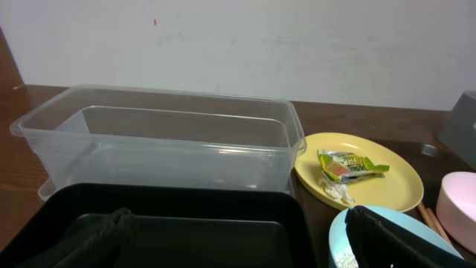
[request] Where do I need to move, side to side and up and down, to be pointing at the black tray at (213, 228), in metres? Tell me briefly.
[reply] Roughly 0.029m left and 0.146m down.
[request] How far are the pincers' tips from the bowl at (448, 205), in metres? Tell me briefly.
[reply] Looks like 0.310m.
[request] Is the black tray at (213, 228) still farther away than 0.26m along the line the tool tip is pointing? Yes or no?
[reply] No.
